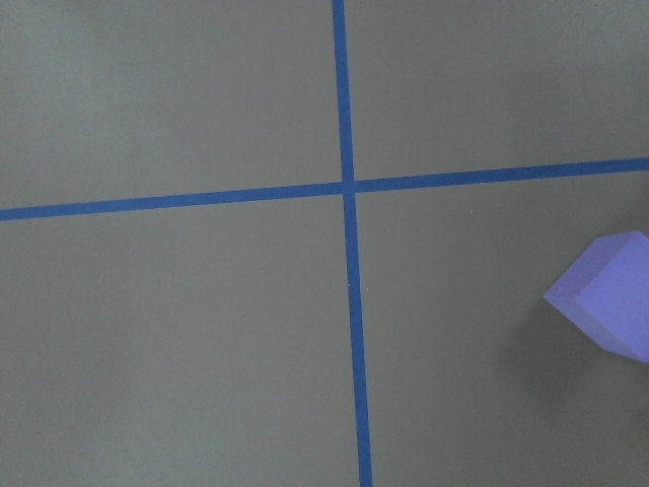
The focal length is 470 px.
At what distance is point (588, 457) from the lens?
35.2 centimetres

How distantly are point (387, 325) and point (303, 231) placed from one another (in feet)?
0.330

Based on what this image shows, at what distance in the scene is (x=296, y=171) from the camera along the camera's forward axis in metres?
0.387

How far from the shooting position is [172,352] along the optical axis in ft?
1.273

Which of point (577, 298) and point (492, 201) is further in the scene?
point (492, 201)

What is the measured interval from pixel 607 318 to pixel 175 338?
1.042 ft

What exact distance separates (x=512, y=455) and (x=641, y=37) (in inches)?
13.41

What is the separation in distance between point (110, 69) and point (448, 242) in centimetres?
32.4

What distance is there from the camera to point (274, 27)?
396 millimetres

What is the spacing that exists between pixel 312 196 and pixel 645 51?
0.935 feet

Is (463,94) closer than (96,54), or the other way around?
(463,94)

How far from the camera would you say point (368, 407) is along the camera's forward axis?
37.0 centimetres

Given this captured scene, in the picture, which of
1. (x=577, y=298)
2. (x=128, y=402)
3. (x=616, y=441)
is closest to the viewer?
(x=577, y=298)

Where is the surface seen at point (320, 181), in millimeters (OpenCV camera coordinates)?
(-3, -53, 385)

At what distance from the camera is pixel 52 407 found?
1.296 ft

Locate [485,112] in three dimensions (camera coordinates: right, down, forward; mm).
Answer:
(128, -106, 376)

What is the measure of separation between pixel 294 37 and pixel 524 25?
0.187m

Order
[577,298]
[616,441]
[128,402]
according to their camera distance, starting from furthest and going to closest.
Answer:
[128,402], [616,441], [577,298]

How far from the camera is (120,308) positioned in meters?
0.395

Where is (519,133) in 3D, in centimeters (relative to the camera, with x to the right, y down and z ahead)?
(15.4, -8.9, 37.2)

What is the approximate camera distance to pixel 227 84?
0.397 meters

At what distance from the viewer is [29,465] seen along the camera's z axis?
39.4cm

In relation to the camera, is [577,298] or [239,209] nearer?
[577,298]
